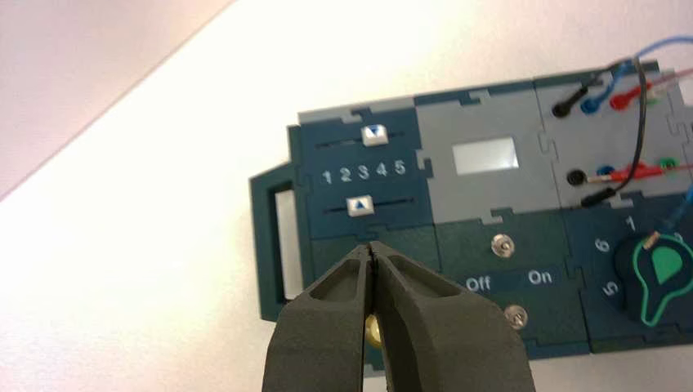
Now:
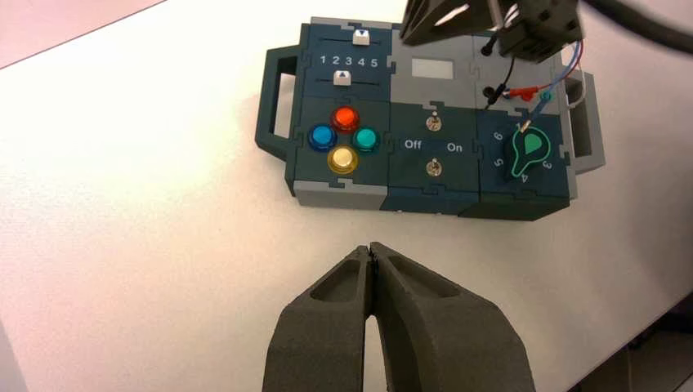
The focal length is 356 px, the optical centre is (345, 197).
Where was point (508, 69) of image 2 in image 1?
[600, 133]
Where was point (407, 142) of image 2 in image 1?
[469, 282]
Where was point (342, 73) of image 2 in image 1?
[359, 203]
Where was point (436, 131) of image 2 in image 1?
[509, 257]
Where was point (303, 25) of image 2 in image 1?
[290, 129]
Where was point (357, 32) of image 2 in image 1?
[367, 130]
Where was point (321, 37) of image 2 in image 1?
[318, 142]
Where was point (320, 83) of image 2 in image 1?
[331, 215]
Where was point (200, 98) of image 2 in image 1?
[187, 225]
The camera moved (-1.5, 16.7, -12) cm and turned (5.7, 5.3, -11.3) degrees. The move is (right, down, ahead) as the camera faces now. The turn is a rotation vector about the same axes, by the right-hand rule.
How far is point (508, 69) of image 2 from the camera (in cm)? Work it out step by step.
Match in image 1: (600, 133)
Lens distortion: small
Without the rotation = (600, 133) rotated by (-5.7, -5.3, 11.3) degrees = (556, 216)
Parallax in y = 216 - 69 = 147 px
Pixels from centre = 216 - 197 = 19 px
Depth = (focal length * move down - pixels from centre * move ahead) / parallax = (356 * 16.7 - 19 * (-12)) / 147 = (5945.2 - (-228)) / 147 = 6173.2 / 147 = 42.0 cm
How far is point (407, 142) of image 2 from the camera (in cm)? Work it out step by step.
Match in image 1: (469, 282)
Lens distortion: small
Without the rotation = (469, 282) rotated by (-5.7, -5.3, 11.3) degrees = (414, 337)
Parallax in y = 337 - 142 = 195 px
Pixels from centre = 337 - 197 = 140 px
Depth = (focal length * move down - pixels from centre * move ahead) / parallax = (356 * 16.7 - 140 * (-12)) / 195 = (5945.2 - (-1680)) / 195 = 7625.2 / 195 = 39.1 cm
